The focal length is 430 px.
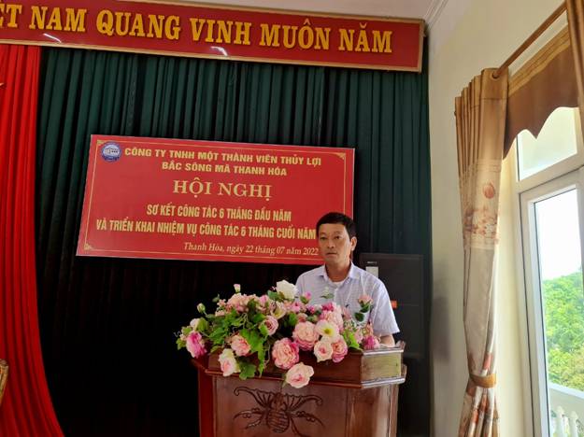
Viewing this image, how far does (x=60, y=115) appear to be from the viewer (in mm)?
3240

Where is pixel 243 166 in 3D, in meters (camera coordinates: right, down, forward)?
(-0.35, -0.38, 3.13)

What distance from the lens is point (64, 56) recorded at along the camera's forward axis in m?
3.34

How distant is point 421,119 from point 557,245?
5.21ft

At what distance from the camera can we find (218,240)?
119 inches

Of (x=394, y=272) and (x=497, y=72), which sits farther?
(x=394, y=272)

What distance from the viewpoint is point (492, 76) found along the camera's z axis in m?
2.23

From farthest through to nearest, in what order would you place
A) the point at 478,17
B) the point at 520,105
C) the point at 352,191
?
the point at 352,191 > the point at 478,17 > the point at 520,105

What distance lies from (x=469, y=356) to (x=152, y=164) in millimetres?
2367

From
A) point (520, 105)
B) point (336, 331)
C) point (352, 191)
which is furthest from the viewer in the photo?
point (352, 191)

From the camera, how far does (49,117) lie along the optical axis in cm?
322

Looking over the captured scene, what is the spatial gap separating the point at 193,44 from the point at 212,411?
2.90 metres

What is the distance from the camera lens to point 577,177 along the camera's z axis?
6.03ft

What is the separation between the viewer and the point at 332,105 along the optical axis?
334cm

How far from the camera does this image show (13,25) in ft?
10.7

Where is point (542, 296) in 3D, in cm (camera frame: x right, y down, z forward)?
(125, 39, 215)

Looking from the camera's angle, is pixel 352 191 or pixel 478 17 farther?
pixel 352 191

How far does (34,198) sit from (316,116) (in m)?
2.14

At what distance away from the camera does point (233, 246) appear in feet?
9.95

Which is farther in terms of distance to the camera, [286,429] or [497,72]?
[497,72]

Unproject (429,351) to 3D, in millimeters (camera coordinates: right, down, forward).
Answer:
(938, 909, 2947)

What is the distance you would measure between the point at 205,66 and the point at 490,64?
2065mm

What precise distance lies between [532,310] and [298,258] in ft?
4.78
